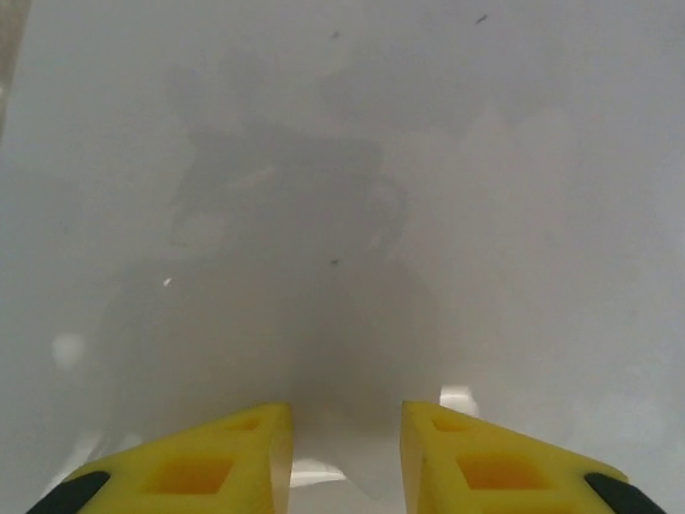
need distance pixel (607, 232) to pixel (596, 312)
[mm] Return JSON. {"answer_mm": 17}
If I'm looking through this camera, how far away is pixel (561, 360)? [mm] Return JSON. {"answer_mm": 101}
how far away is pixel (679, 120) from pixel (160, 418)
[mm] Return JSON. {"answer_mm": 117}
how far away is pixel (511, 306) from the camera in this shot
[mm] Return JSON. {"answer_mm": 96}
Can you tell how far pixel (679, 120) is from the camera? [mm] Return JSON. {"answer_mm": 93}
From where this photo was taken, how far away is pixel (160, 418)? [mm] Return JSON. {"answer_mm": 91}
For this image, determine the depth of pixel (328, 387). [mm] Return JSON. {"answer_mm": 94}
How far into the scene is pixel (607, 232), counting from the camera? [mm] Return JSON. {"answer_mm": 96}
